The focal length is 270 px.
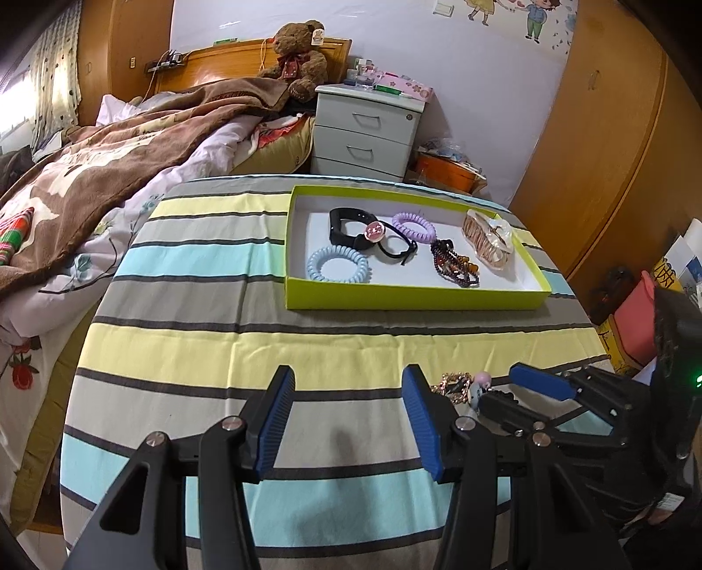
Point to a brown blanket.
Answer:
(109, 166)

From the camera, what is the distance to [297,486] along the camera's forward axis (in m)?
0.128

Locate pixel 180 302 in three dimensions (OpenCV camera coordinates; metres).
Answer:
(-0.138, 0.001, 0.194)

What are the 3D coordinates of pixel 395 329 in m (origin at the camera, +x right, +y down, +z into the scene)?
(0.039, 0.022, 0.212)

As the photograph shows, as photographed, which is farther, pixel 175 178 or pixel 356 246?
pixel 175 178

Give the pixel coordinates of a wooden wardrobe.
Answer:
(614,153)

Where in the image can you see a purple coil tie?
(413,227)

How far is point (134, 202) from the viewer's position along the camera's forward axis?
0.370 m

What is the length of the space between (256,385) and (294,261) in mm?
118

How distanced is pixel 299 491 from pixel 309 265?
6.91 inches

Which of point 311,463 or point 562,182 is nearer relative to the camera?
point 311,463

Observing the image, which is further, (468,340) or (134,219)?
(134,219)

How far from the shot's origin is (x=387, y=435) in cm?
15.7

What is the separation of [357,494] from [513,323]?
21.7cm

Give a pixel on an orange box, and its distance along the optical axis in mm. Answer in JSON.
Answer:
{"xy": [447, 173], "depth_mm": 1083}

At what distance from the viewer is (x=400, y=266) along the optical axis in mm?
257

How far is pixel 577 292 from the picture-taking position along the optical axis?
642mm

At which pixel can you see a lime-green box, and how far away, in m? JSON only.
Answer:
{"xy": [412, 297], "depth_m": 0.209}

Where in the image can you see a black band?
(348, 226)

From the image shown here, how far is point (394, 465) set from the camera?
0.144 m

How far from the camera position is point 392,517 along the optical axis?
0.398 feet

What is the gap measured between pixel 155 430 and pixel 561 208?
44.92 inches

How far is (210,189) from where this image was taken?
0.313 m
